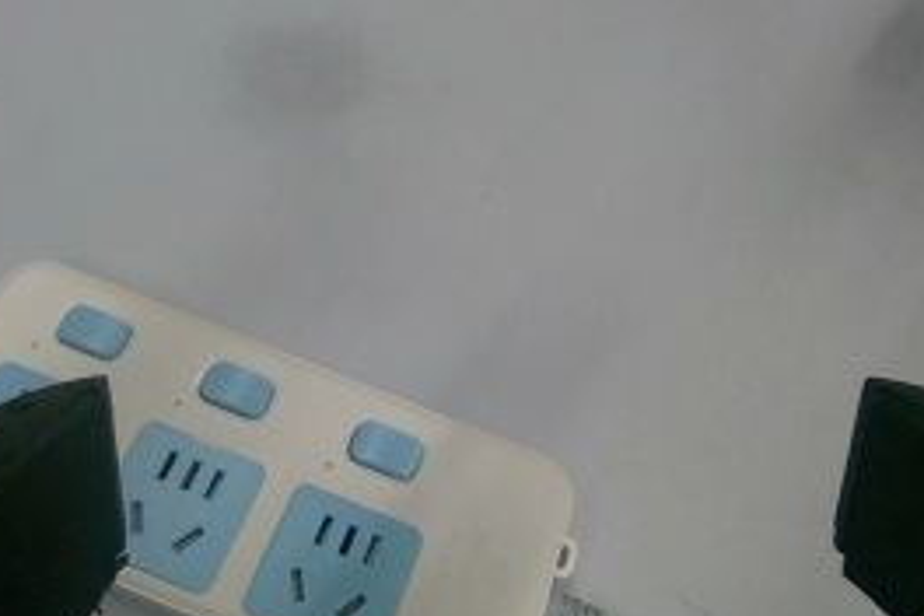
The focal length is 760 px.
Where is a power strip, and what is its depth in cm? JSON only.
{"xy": [351, 526], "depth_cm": 18.9}
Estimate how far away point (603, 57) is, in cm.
30.4
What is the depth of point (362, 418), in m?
0.202
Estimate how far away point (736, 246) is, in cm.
27.1
